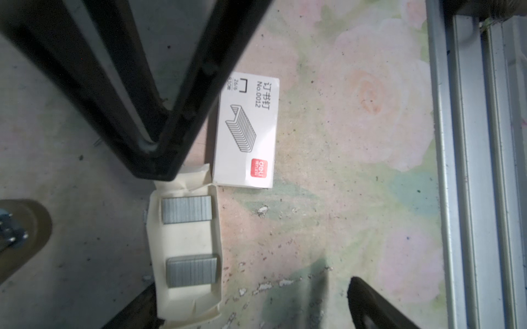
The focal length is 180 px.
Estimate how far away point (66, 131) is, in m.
0.097
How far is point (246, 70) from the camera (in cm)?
11.2
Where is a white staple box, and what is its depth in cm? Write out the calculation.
Position in the image: (245, 133)
Opposite edges: (242, 186), (250, 74)
Size in the image = sqrt((250 - 242)^2 + (186 - 74)^2) = 112 px
Real size: about 5.5 cm
Depth = focal length * real size / size in the image = 180 * 5.5 / 112 = 8.8 cm
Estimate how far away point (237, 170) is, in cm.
9.2
